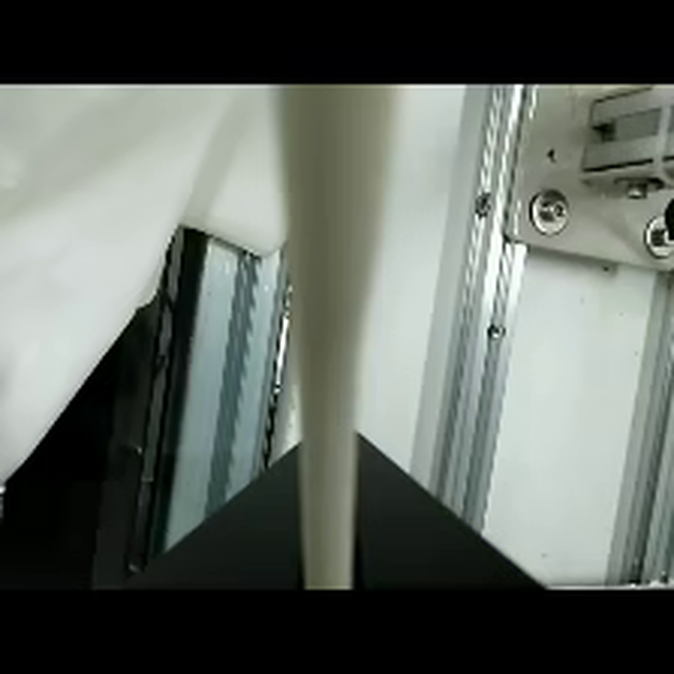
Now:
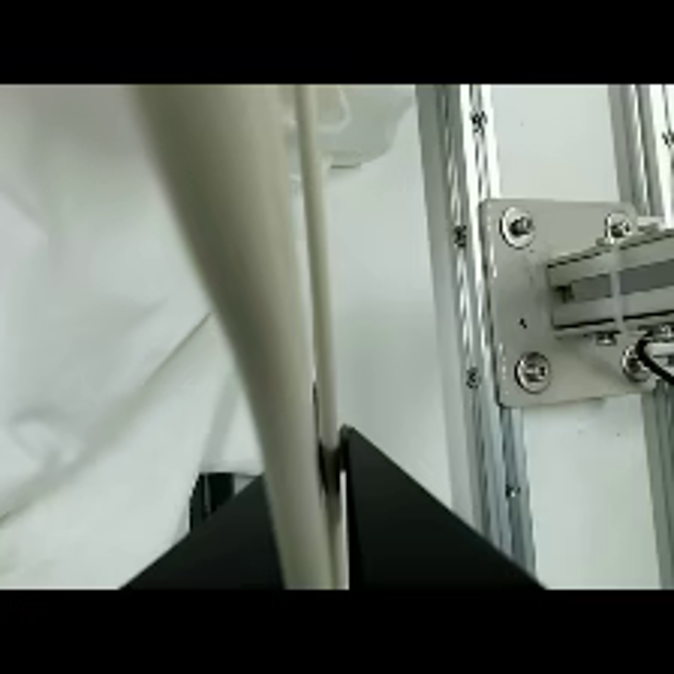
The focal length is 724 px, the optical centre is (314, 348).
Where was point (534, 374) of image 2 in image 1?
[549, 213]
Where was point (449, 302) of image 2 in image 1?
[479, 116]
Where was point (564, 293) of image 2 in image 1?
[603, 133]
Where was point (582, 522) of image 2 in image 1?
[559, 389]
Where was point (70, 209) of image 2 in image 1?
out of view
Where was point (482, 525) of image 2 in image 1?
[456, 359]
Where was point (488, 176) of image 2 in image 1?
out of view
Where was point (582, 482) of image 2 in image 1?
[570, 349]
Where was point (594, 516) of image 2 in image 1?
[573, 386]
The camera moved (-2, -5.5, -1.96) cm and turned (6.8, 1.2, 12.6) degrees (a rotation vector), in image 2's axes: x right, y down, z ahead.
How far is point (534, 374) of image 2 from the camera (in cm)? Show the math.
In image 1: (549, 213)
Lens distortion: small
Corrected for the turn = (549, 213) rotated by (-6.8, -1.2, -12.6) degrees = (503, 255)
Parallax in y = 255 − 374 = -119 px
Pixels from centre = 255 − 348 = -93 px
Depth = (focal length × move down − pixels from centre × move ahead) / parallax = (724 × (-5.5) − (-93) × (-1.96)) / (-119) = (-3982 − 182.28) / (-119) = -4164.28 / (-119) = 35.0 cm
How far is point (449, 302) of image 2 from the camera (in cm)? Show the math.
In image 1: (479, 116)
Lens distortion: small
Corrected for the turn = (479, 116) rotated by (-6.8, -1.2, -12.6) degrees = (415, 180)
Parallax in y = 180 − 302 = -122 px
Pixels from centre = 180 − 348 = -168 px
Depth = (focal length × move down − pixels from centre × move ahead) / parallax = (724 × (-5.5) − (-168) × (-1.96)) / (-122) = (-3982 − 329.28) / (-122) = -4311.28 / (-122) = 35.3 cm
